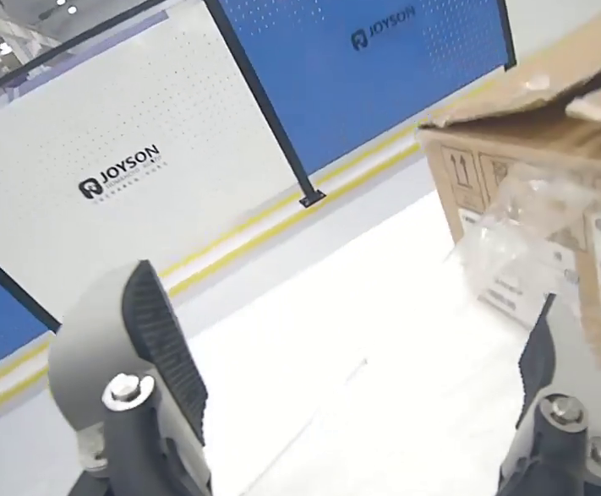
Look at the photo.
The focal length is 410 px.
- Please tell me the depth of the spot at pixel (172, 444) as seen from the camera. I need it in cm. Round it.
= 8
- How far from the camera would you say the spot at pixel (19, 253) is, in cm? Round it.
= 195
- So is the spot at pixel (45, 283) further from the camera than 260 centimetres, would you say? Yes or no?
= No.
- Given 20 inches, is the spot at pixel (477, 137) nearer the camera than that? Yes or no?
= Yes.
